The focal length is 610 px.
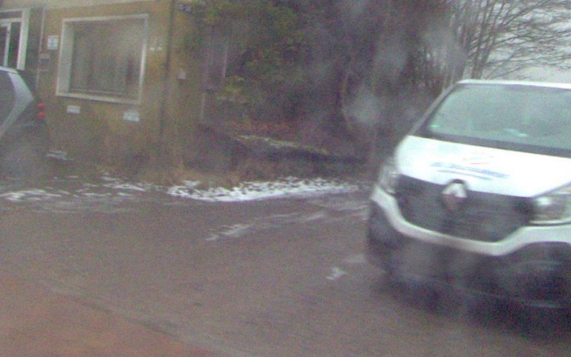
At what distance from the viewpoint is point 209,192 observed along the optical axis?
9.17 m

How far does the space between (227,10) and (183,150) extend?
8.27 feet

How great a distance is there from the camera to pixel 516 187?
438 centimetres

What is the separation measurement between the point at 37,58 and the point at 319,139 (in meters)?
8.80

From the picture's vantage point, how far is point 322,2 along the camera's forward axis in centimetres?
1283

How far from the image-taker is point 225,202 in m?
8.87

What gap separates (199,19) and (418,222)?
7091 millimetres

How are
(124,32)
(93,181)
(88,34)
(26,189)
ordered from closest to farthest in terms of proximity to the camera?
1. (26,189)
2. (93,181)
3. (124,32)
4. (88,34)

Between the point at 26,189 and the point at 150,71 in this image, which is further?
the point at 150,71

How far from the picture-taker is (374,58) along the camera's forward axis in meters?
12.3

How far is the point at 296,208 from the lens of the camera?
8901 mm

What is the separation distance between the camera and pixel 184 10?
34.0ft

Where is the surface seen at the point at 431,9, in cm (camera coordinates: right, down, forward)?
(321, -356, 1297)

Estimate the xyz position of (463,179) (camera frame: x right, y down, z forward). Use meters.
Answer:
(1.35, 0.00, 4.57)

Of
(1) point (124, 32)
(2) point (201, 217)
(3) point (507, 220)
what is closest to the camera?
(3) point (507, 220)

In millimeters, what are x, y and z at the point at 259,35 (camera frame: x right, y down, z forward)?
(-498, -2673, 11582)

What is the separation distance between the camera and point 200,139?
11060 millimetres

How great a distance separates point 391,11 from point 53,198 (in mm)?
7403

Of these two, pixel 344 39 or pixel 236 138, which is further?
pixel 344 39

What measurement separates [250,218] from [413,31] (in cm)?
712

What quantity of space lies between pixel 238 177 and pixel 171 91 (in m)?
1.99

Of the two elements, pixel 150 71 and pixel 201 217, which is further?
pixel 150 71

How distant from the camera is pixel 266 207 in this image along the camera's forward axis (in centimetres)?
882
